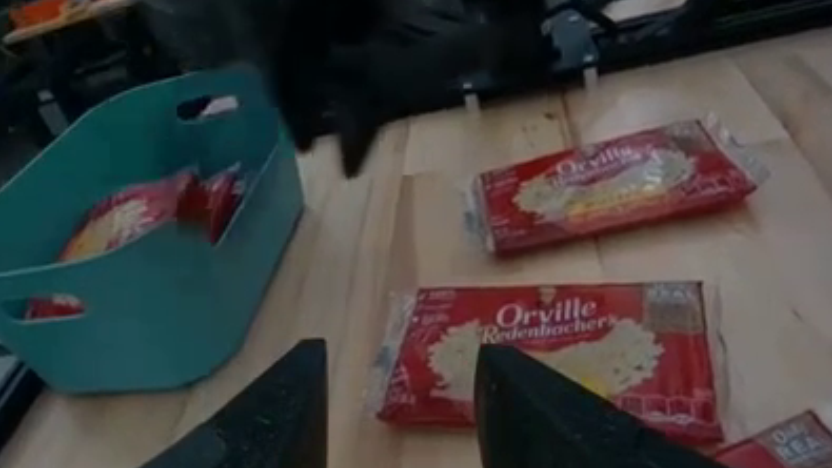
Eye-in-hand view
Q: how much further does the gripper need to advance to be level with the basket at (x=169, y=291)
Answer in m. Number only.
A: 0.264
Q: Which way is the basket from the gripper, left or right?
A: left
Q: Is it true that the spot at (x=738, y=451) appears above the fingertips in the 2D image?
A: no
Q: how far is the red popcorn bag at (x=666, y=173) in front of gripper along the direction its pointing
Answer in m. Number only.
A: 0.338
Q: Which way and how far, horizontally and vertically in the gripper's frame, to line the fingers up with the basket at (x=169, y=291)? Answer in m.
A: 0.114 left, then 0.097 down
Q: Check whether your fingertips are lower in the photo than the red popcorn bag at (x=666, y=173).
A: yes
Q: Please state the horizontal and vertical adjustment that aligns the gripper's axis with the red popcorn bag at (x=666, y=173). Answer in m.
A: 0.194 right, then 0.044 down
